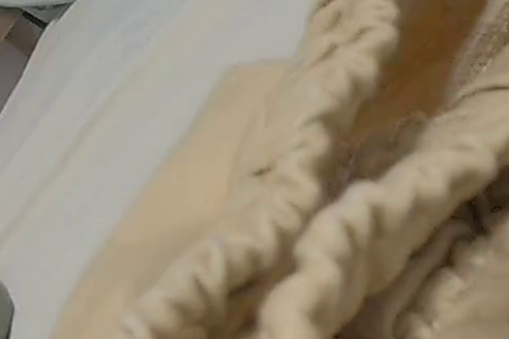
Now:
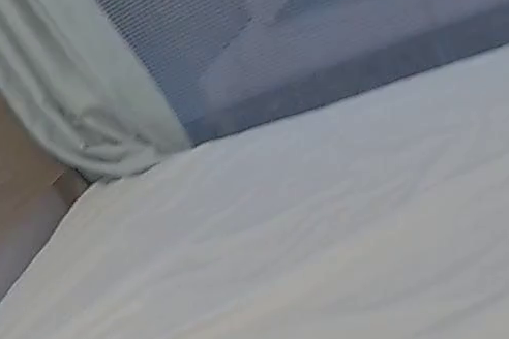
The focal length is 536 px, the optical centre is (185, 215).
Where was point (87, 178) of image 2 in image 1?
[39, 17]
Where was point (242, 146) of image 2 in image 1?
out of view
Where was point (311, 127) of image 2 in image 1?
out of view
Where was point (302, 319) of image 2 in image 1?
out of view
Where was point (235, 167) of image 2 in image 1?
out of view
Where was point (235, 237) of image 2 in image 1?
out of view
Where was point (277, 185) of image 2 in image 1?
out of view
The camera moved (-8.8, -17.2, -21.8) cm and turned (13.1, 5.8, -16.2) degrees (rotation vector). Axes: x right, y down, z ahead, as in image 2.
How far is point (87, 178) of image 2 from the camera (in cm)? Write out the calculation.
Same point in image 1: (39, 17)
Lens distortion: too large to triangulate
Depth ≈ 148.2 cm
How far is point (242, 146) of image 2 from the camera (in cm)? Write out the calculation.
Same point in image 1: out of view, so can't triangulate
Depth ≈ 117.9 cm
